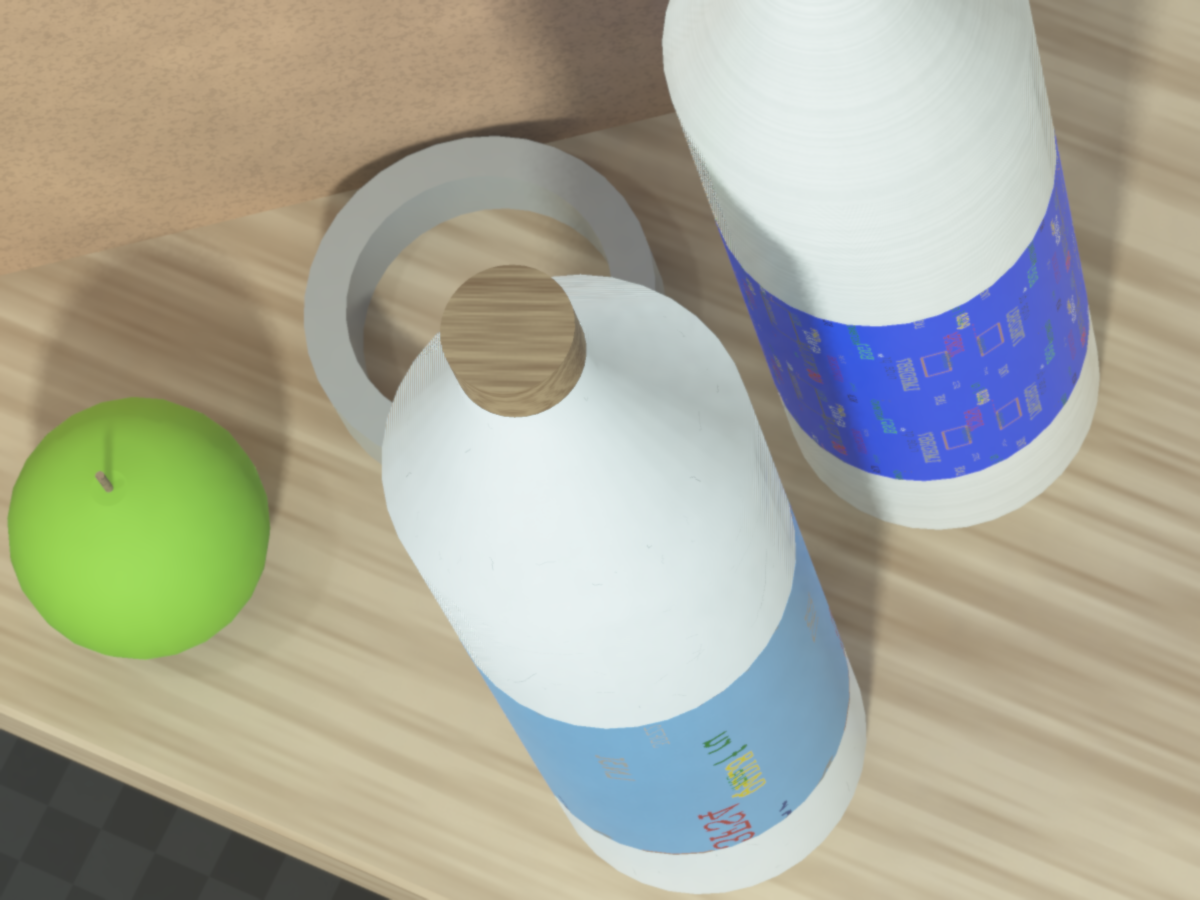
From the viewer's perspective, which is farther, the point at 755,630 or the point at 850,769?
the point at 850,769

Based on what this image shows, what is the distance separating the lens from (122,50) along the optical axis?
4.524 ft

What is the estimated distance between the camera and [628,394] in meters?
1.154

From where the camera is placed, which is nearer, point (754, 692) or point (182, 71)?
point (754, 692)

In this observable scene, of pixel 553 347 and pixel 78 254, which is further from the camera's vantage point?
pixel 78 254

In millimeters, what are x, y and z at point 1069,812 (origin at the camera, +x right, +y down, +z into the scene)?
(127, 98, 1389)

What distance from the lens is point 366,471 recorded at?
4.777 feet

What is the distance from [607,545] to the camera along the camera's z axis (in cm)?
116.6

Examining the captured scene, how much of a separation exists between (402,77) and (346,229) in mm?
54

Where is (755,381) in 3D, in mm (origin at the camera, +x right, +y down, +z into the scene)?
(44, -19, 1446)

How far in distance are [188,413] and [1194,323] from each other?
0.919 ft

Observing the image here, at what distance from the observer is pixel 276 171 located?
57.71 inches

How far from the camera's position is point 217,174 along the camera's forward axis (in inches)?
57.50

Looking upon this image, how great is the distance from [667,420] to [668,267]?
0.302 m

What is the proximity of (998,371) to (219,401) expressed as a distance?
0.837ft

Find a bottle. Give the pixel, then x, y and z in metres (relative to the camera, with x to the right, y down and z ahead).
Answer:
[627,575], at (0.006, 0.029, 1.173)

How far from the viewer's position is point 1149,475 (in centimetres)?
141.8

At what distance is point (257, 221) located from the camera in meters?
1.488
